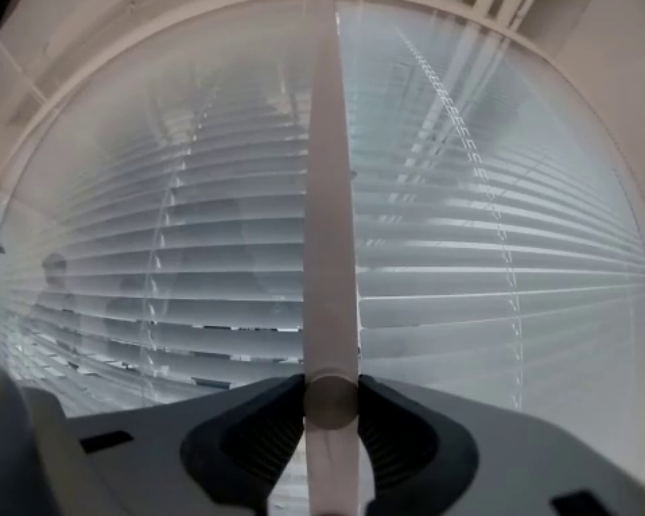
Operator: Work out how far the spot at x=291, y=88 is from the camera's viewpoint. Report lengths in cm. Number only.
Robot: 22.0
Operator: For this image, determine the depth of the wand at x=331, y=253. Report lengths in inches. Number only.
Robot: 4.9
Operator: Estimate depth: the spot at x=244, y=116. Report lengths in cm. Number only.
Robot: 20.8
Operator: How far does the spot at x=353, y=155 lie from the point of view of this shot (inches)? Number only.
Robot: 7.0
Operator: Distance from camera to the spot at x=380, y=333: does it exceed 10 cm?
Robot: Yes.
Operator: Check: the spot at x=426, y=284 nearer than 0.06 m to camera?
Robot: No.
